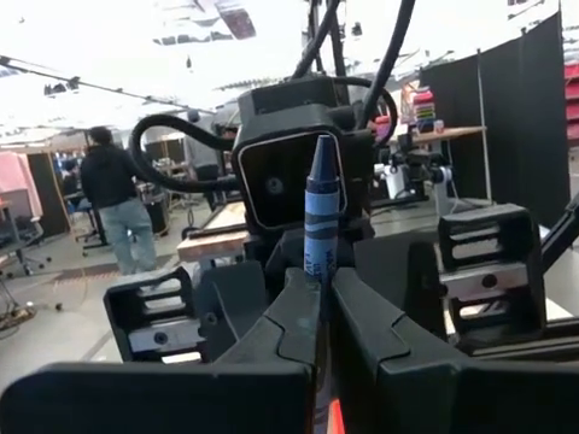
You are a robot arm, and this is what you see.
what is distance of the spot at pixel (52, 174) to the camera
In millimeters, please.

4995 mm

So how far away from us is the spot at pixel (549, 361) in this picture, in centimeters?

50.9 cm

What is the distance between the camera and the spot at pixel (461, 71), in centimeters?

413.0 cm

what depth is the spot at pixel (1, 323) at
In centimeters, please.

331.0 cm

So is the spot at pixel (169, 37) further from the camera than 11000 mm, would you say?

no

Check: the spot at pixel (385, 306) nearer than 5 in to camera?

yes

